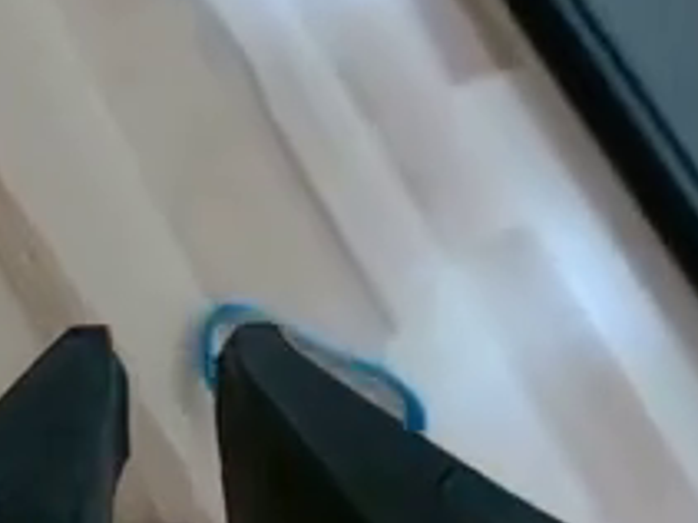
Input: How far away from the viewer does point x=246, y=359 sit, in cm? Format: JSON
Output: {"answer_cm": 9.7}
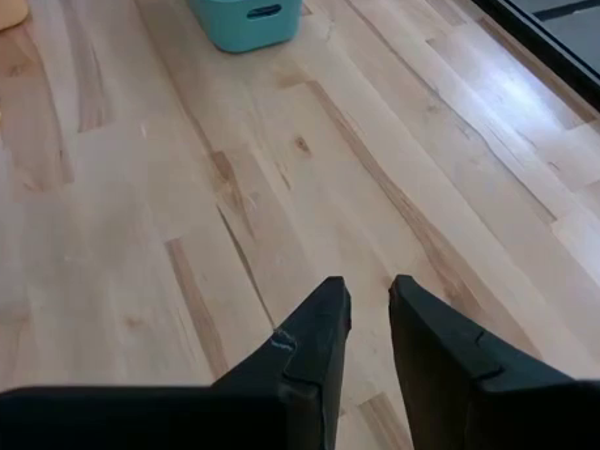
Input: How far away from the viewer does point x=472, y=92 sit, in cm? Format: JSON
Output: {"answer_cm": 39.2}
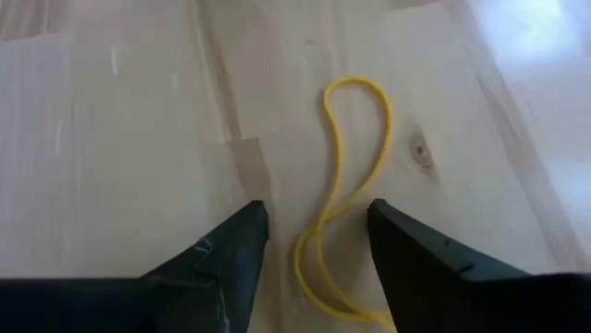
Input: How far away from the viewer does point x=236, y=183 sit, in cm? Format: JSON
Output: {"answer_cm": 10.4}
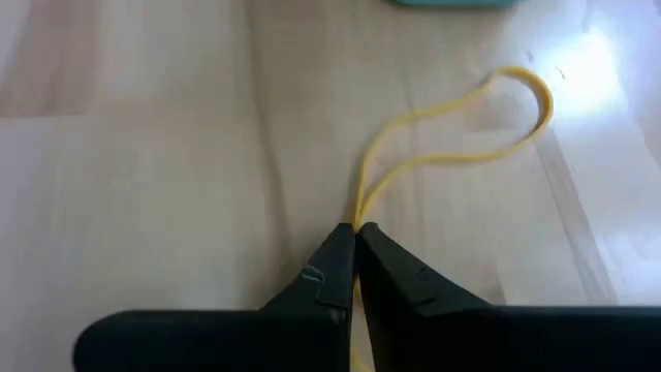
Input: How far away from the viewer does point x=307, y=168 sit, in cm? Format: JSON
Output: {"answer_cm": 11.9}
